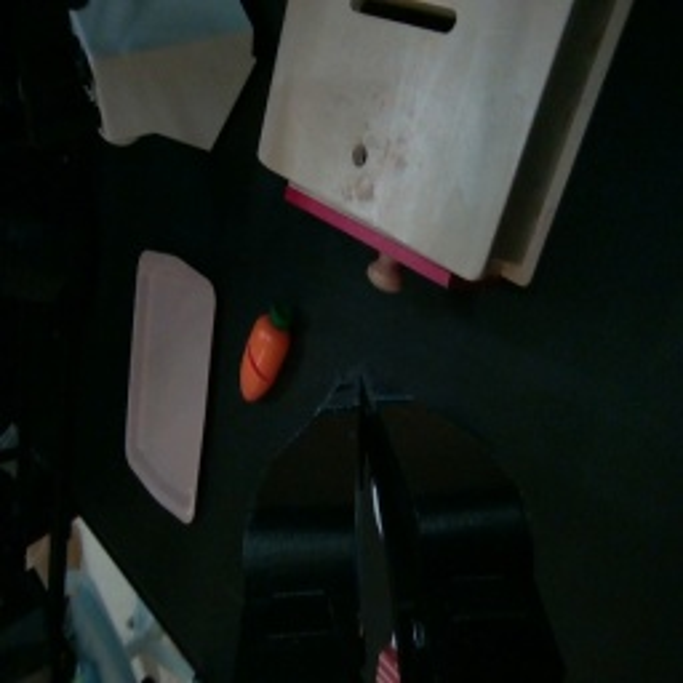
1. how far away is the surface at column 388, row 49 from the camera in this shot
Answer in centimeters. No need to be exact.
20 cm
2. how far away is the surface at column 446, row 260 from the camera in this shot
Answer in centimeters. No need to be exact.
19 cm
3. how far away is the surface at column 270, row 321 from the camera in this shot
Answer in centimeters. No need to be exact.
39 cm
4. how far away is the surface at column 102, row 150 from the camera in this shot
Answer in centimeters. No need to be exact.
61 cm
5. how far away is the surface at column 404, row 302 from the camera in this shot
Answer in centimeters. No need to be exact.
33 cm
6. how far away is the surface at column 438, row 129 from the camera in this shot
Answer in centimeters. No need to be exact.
19 cm
